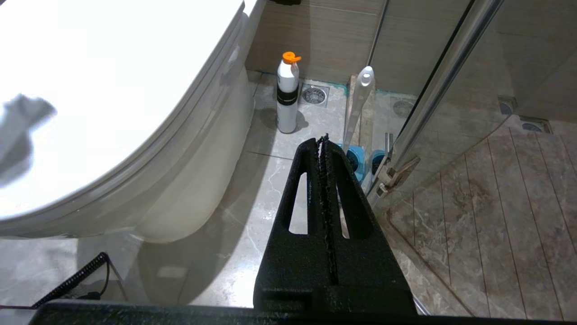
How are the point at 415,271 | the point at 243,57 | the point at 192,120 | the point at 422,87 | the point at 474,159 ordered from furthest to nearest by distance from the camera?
the point at 474,159, the point at 415,271, the point at 243,57, the point at 192,120, the point at 422,87

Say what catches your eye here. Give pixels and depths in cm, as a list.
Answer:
- white bottle (287, 97): 77.7 cm

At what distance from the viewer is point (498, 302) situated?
644 millimetres

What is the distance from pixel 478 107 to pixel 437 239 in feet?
1.45

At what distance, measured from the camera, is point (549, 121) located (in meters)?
0.96

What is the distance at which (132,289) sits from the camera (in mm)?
669

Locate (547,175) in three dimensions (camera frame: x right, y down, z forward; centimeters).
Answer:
(77.7, 2.7, 83.8)

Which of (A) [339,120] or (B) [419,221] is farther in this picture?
(A) [339,120]

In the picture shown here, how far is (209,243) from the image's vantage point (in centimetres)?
72.6

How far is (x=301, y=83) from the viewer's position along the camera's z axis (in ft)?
3.40

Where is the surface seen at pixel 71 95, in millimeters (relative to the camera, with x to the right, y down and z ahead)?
(-304, -102, 414)

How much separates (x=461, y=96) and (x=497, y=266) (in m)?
0.56

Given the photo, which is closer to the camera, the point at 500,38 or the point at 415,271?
the point at 500,38

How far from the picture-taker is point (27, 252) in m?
0.74

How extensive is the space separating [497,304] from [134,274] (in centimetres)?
83.6

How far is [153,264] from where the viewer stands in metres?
0.70

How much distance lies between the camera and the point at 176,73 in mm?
432

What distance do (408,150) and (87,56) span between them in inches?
20.35
